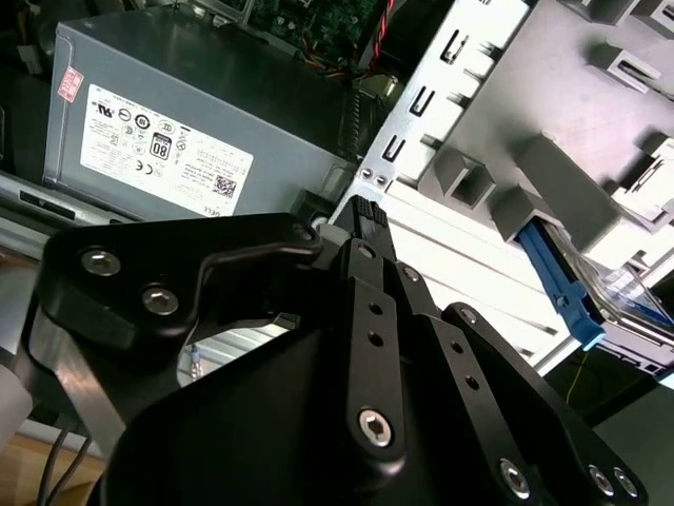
i need the depth for the surface at (120, 220)
Estimated at 214 mm.
How far are the surface at (609, 225) and the surface at (42, 393) from each other?
Estimated: 253 mm.
Estimate the distance between the camera and the surface at (111, 111).
About 189 mm from the camera.
